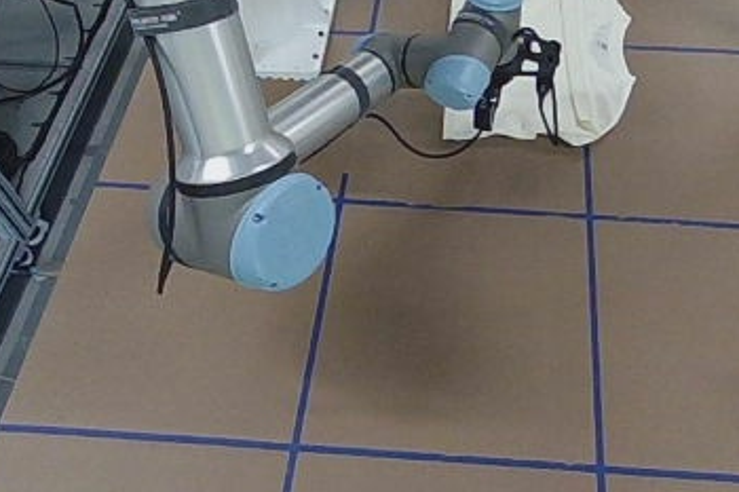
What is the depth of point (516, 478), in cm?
99.6
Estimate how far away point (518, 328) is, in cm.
111.8
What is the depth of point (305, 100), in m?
0.97
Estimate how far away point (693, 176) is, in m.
1.29
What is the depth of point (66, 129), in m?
2.32
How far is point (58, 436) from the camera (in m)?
1.03
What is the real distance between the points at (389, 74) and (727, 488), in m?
0.69
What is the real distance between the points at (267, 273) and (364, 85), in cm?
37.8
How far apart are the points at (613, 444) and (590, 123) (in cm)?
55.0
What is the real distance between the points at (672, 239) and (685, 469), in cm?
36.2
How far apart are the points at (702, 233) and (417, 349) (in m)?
0.48
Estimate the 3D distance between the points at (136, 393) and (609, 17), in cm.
106.4
